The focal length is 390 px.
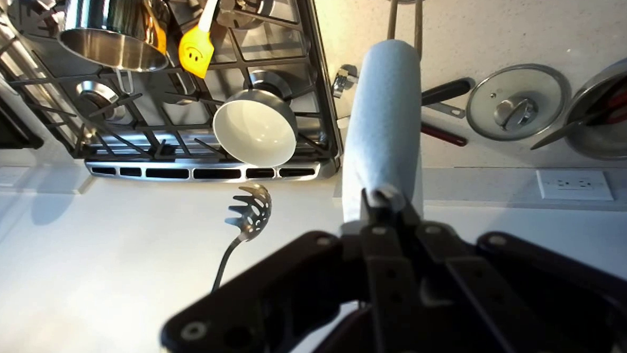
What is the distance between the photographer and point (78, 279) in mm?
930

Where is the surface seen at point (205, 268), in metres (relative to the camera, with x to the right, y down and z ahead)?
(-0.242, 0.208, 0.872)

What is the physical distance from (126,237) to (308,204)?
1.547ft

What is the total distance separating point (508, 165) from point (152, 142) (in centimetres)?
86.9

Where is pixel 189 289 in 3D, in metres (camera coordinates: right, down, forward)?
(-0.272, 0.247, 0.849)

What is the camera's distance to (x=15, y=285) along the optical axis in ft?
3.141

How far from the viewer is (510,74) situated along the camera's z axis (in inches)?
27.69

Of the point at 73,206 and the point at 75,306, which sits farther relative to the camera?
the point at 73,206

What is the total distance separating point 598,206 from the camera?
0.767 metres

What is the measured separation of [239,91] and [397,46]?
26.87 inches

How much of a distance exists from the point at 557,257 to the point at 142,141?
106.3 centimetres

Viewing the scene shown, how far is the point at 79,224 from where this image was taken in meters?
1.043

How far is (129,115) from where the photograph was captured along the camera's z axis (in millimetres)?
981

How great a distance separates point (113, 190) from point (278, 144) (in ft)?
1.871

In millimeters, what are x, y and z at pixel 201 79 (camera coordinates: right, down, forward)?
(-241, -210, 836)

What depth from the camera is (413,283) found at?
0.312ft

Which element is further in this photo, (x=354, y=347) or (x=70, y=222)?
(x=70, y=222)

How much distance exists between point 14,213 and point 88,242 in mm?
327

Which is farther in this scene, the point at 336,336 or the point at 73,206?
the point at 73,206

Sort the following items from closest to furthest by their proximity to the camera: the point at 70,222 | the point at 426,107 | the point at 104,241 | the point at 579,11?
the point at 579,11, the point at 426,107, the point at 104,241, the point at 70,222

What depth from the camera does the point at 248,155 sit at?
86.5 cm

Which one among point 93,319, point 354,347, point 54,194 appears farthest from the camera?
point 54,194

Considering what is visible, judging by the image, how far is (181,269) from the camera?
0.886 m
